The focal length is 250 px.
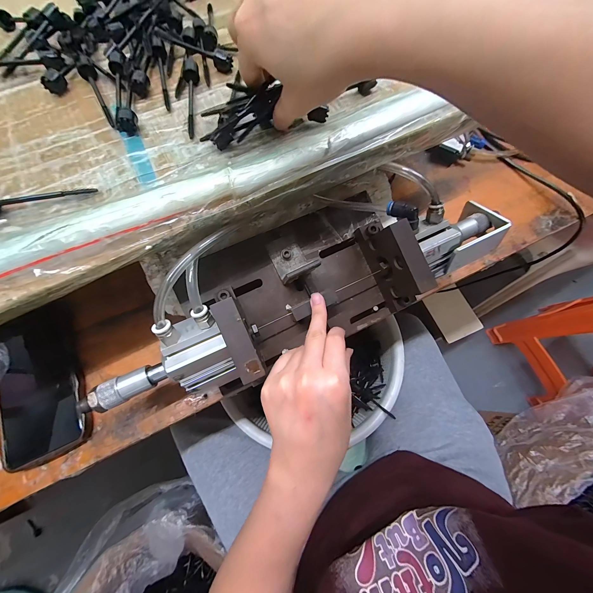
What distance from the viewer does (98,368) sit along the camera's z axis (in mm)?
290

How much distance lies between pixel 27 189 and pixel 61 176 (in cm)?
2.7

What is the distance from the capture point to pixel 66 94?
246 millimetres

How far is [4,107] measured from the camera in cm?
23.9

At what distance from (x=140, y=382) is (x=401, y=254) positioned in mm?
259

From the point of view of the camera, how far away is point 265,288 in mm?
282

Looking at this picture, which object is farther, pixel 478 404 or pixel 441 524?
pixel 478 404

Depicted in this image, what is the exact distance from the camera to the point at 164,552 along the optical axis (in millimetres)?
493

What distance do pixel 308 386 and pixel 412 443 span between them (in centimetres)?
31.7

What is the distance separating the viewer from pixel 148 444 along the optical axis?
104.1 centimetres

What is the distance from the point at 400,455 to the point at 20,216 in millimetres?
509

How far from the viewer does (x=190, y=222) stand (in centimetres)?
19.9

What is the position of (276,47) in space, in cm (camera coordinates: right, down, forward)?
(-1.2, -14.6, 14.9)

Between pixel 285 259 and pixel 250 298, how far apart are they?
0.190 feet

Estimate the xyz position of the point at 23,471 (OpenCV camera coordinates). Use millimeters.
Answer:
(-277, 178, 258)

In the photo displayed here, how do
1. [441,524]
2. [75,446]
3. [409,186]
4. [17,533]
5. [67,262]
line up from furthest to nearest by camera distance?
[17,533] → [409,186] → [75,446] → [441,524] → [67,262]

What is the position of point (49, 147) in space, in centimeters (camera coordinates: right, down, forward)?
(-21.8, -13.1, 22.5)

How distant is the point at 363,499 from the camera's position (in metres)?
0.362

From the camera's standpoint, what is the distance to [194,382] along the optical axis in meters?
0.224

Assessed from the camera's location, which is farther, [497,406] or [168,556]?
[497,406]

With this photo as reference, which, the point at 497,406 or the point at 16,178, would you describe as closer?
the point at 16,178

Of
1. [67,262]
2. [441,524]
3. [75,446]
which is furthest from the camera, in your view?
[75,446]

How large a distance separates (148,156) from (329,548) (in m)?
0.498
